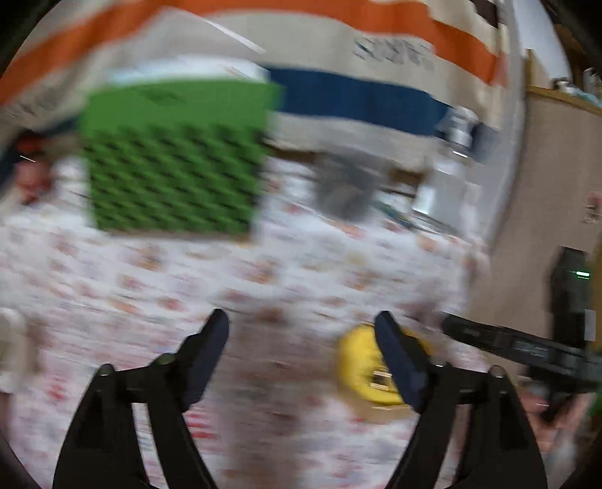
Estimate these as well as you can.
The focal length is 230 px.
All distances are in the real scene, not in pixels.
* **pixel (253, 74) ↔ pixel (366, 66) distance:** 17.5 cm
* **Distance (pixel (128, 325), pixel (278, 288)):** 20.7 cm
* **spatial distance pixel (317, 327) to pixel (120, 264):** 26.6 cm
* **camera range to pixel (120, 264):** 20.6 cm
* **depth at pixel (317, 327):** 30.5 cm
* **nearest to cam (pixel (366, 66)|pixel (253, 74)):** pixel (253, 74)
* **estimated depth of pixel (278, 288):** 27.5 cm
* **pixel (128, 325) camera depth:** 22.6 cm
